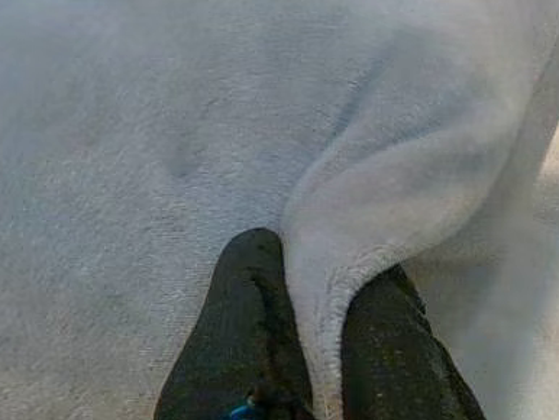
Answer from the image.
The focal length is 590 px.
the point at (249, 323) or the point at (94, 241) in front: point at (249, 323)
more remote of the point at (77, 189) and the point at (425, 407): point at (77, 189)
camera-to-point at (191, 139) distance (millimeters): 114
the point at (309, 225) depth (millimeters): 85
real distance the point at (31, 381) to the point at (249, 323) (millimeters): 42
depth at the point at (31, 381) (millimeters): 87
